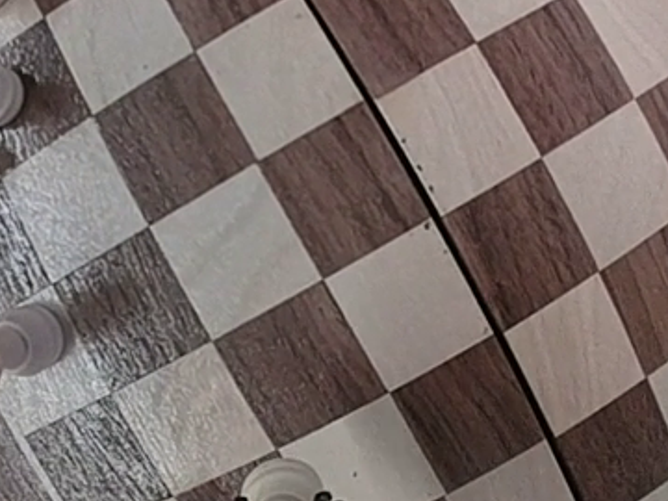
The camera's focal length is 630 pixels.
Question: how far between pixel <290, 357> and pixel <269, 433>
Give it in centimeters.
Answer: Roughly 2.0 centimeters.

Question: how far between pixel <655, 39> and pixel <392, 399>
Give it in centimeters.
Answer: Roughly 11.0 centimeters.

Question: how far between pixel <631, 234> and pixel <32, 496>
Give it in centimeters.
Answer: Roughly 16.8 centimeters.

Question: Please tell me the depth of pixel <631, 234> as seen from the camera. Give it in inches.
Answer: I'd say 5.6 inches.

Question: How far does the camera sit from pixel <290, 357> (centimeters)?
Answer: I'd estimate 14.5 centimeters.

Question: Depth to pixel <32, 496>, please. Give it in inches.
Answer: Pixel <32, 496> sits about 5.9 inches away.

